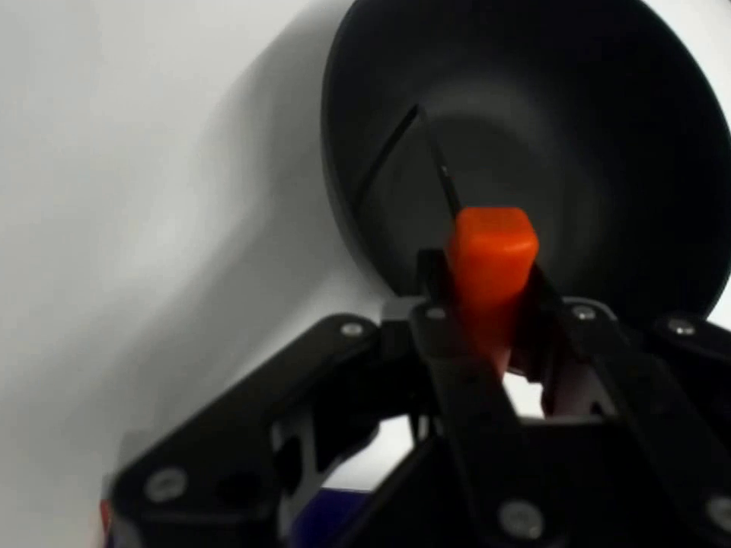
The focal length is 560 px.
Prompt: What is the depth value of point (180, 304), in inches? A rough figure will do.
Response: 9in

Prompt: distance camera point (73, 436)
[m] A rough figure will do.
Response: 0.22m

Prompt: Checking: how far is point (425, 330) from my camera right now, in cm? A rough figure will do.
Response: 12cm

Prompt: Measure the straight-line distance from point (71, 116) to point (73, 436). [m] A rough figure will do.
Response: 0.13m

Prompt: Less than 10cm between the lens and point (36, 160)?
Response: No

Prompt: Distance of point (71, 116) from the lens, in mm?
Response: 238mm

